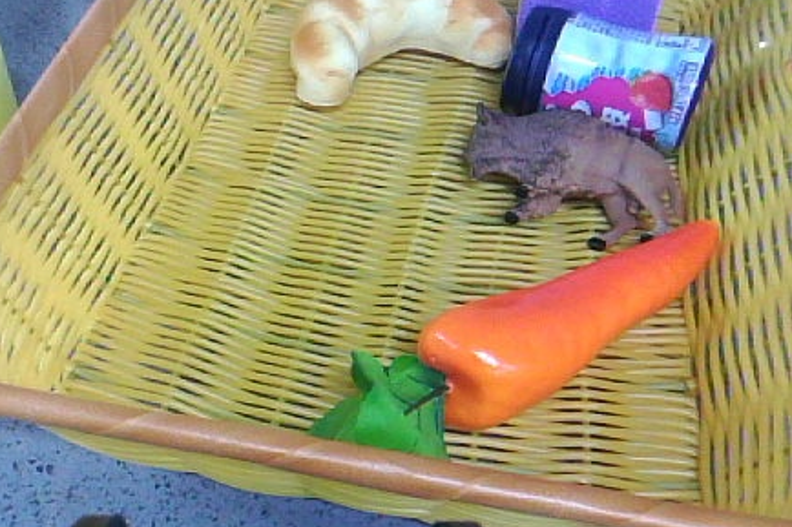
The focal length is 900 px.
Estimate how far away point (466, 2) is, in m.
0.429
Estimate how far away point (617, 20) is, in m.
0.402
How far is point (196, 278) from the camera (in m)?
0.355
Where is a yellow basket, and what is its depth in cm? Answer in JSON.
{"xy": [157, 276], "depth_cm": 35.5}
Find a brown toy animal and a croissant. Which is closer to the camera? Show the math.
Brown toy animal: at (562, 154), depth ≈ 36.2 cm
Croissant: at (380, 8), depth ≈ 41.9 cm
Compare the depths: 36.2 < 41.9
Closer: brown toy animal
